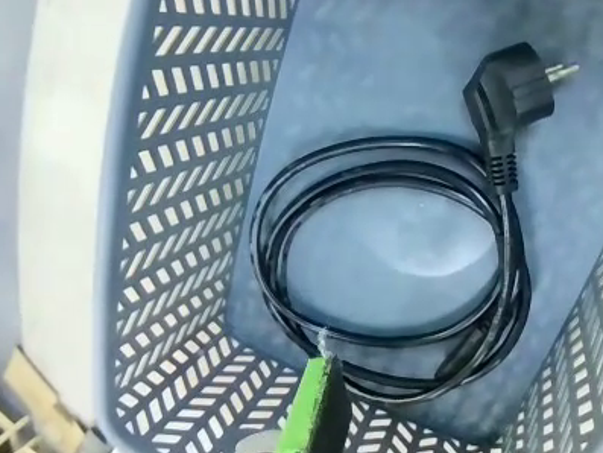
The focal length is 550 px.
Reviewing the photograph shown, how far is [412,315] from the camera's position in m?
0.318

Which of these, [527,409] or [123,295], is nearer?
[123,295]

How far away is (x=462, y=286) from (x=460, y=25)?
143 millimetres

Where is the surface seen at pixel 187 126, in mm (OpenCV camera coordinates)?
(-53, -45, 247)

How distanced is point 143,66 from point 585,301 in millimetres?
239

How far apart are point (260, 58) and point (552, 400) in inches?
9.25

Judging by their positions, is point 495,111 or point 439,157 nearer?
point 495,111

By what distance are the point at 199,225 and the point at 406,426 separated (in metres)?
0.181

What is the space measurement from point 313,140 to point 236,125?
0.047m

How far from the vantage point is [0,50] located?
175.2 cm

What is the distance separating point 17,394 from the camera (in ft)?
7.668

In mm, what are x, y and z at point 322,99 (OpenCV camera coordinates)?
(11, -69, 298)

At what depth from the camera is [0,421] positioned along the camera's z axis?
7.590ft

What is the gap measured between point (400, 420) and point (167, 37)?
0.266 metres

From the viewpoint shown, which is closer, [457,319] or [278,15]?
[278,15]

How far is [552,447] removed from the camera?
230 mm

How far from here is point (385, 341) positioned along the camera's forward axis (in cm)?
32.1

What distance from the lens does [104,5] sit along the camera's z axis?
56.50 inches

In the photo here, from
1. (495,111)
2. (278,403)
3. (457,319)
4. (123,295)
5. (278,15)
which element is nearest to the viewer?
(495,111)

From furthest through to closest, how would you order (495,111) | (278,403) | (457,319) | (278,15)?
(278,403), (457,319), (278,15), (495,111)

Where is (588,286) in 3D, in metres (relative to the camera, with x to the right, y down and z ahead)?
(0.151, 0.033, 0.263)

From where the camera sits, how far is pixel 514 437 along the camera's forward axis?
0.298 metres

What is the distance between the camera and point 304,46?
0.292 m
